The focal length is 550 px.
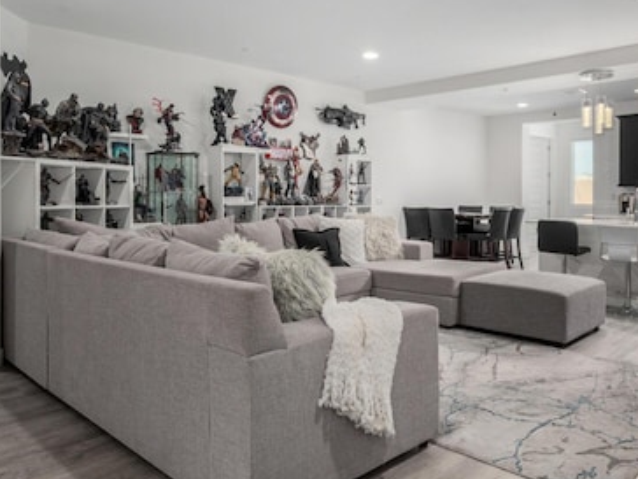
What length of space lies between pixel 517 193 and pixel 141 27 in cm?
724

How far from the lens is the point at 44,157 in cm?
455

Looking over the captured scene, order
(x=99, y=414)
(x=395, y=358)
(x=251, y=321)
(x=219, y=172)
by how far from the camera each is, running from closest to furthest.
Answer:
(x=251, y=321) < (x=395, y=358) < (x=99, y=414) < (x=219, y=172)

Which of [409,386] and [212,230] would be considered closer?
[409,386]

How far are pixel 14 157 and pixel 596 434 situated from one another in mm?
4207

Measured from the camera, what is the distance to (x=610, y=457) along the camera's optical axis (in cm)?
242

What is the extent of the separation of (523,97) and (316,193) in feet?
11.5

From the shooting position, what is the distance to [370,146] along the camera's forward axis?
8019 mm

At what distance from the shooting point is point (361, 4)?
4157mm

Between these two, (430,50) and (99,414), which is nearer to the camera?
(99,414)

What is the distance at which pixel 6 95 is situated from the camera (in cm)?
412

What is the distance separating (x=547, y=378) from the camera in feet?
11.2

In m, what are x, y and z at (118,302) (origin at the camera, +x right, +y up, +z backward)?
(-0.88, -0.27, -2.52)

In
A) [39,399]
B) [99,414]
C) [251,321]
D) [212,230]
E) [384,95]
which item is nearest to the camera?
[251,321]

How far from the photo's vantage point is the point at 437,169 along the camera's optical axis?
9130mm

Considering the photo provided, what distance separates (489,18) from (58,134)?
150 inches

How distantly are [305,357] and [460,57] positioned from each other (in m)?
4.76

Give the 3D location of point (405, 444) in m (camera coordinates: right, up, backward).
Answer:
(0.38, -0.88, -2.42)

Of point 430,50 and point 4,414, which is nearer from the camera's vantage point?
point 4,414

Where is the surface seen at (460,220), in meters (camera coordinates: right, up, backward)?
(2.12, 0.30, -8.04)

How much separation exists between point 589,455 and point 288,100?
5.44 m

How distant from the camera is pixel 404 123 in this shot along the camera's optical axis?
850 cm

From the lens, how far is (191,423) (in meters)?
2.10
